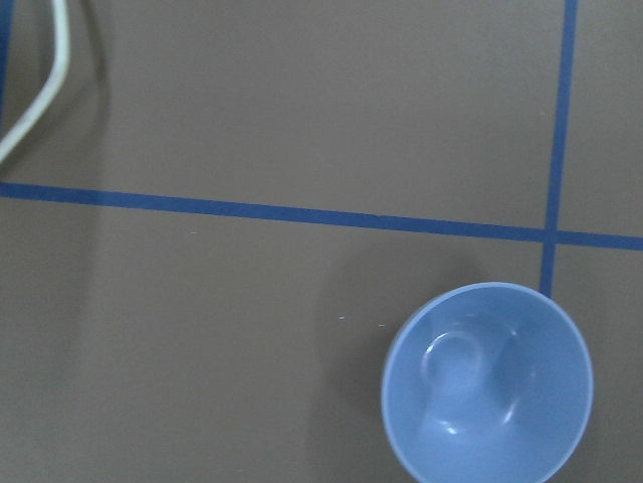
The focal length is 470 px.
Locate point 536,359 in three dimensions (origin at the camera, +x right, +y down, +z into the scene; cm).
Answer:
(14.8, 8.0, 32.1)

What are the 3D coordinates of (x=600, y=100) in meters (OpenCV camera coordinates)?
(0.211, -0.109, 0.352)

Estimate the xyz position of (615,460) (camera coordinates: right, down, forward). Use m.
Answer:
(0.227, 0.167, 0.358)

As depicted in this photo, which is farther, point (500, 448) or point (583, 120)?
point (583, 120)

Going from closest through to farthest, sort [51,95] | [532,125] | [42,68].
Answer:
[51,95], [42,68], [532,125]

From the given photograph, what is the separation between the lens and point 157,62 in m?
0.321

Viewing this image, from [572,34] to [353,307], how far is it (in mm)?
263

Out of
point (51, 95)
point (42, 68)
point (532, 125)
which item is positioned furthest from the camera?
point (532, 125)

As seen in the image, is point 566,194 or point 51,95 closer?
point 51,95

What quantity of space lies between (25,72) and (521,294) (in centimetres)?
35.8

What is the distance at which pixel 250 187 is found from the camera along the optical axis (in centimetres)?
32.8

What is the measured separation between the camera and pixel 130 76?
319 millimetres

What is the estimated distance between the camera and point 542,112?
34.8 cm

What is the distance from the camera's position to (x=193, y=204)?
32.4 cm

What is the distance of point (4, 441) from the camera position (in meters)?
0.314

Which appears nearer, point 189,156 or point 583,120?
point 189,156

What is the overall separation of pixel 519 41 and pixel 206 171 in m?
0.249

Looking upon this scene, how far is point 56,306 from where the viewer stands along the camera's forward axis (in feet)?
1.038

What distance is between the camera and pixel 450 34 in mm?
341

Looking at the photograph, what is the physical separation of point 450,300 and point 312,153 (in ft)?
0.455

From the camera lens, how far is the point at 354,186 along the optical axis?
335 millimetres

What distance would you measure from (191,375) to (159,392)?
0.97 inches

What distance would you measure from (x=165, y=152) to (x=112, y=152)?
3.6cm
